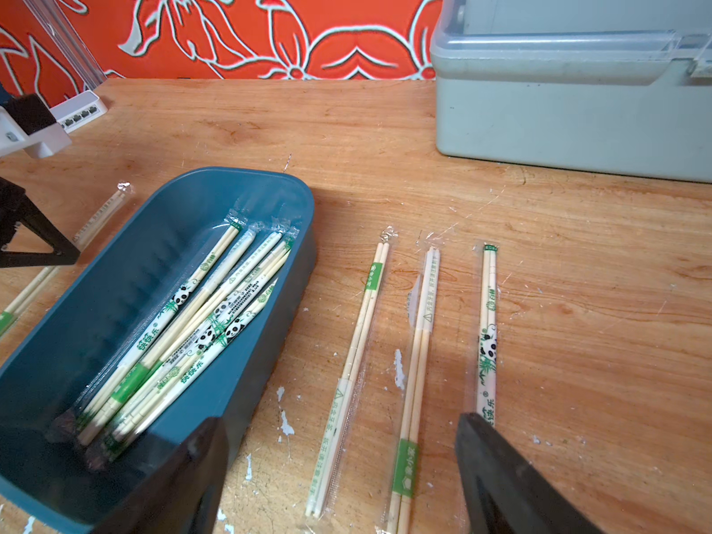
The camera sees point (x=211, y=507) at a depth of 8.5 centimeters.
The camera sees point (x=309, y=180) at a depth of 35.9 centimeters.
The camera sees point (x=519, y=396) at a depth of 20.9 centimeters.
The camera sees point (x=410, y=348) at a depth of 23.3 centimeters.
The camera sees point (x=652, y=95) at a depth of 23.4 centimeters.
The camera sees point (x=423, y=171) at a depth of 34.4 centimeters.
